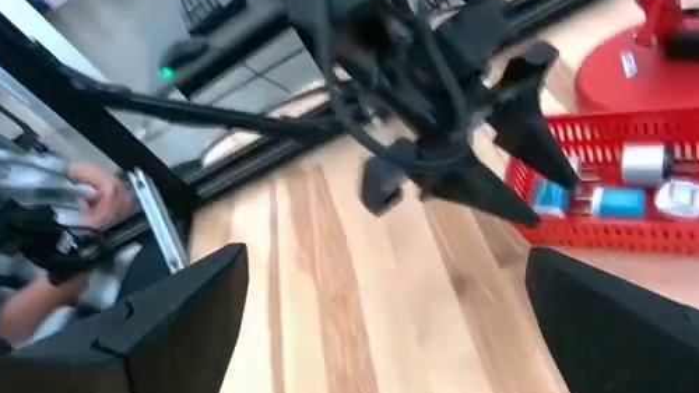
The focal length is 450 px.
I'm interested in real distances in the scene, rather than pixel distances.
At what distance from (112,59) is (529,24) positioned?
11.852 feet

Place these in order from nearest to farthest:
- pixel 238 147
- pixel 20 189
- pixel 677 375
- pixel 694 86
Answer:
pixel 677 375 < pixel 694 86 < pixel 238 147 < pixel 20 189

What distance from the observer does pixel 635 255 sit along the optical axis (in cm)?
34.6

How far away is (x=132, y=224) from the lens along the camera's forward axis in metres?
0.71

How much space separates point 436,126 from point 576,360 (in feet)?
0.74

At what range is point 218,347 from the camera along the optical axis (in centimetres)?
9.0

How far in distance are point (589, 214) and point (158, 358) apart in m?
0.37

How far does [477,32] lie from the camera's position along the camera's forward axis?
0.27m

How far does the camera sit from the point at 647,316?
0.231 ft

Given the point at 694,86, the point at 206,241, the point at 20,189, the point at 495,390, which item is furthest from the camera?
the point at 20,189

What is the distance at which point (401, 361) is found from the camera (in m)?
0.38

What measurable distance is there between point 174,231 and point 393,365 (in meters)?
0.38

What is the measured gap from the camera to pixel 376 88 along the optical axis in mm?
319

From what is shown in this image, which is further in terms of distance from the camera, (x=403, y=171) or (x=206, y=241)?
(x=206, y=241)

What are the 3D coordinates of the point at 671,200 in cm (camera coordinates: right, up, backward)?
(22.8, -0.3, -31.9)

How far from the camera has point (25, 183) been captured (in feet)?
3.55

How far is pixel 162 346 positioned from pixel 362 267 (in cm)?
40.2

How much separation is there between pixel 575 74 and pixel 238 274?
1.522ft

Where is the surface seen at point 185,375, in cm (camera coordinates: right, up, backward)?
(-2.8, -3.0, -7.6)

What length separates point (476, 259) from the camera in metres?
0.41

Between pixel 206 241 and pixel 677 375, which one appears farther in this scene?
pixel 206 241

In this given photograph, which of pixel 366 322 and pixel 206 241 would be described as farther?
pixel 206 241

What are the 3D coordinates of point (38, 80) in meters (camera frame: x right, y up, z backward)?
(-0.353, 0.132, -0.505)
